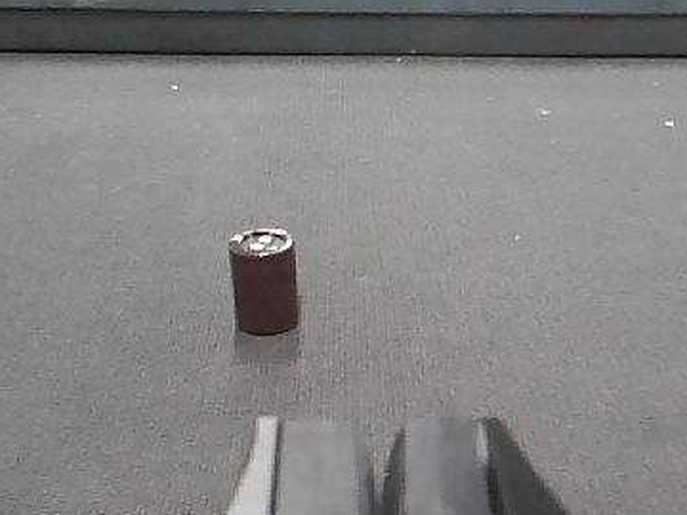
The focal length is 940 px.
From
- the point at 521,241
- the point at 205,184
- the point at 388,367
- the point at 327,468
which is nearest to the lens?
the point at 327,468

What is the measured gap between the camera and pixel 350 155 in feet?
2.206

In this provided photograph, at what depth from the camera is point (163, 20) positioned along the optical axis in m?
0.931

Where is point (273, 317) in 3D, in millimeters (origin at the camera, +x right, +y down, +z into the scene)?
(-33, 29, 451)

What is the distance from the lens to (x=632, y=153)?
2.197 ft

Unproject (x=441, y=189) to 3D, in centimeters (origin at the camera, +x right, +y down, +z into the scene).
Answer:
(6.4, -4.4, 61.2)

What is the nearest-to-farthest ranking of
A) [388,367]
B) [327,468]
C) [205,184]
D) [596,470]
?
[327,468], [596,470], [388,367], [205,184]

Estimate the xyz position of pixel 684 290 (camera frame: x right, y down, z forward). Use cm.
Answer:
(17.6, 1.7, 48.5)

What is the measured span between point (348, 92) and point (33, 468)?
51.9 centimetres

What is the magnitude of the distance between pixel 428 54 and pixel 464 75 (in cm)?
8.5

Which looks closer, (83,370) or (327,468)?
(327,468)

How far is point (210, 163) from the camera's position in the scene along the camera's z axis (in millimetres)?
664

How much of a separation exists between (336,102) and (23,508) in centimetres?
50.7

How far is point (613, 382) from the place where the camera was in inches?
16.21

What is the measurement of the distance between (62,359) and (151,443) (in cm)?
8.2

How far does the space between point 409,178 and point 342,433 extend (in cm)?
53.2

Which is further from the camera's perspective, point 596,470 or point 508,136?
point 508,136

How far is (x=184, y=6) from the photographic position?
92.4 centimetres

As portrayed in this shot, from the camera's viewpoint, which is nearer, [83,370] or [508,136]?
[83,370]

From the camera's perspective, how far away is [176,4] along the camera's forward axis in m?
0.923

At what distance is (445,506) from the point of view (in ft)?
0.313

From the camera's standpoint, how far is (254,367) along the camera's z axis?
1.404 feet

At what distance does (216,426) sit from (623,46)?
69.3cm
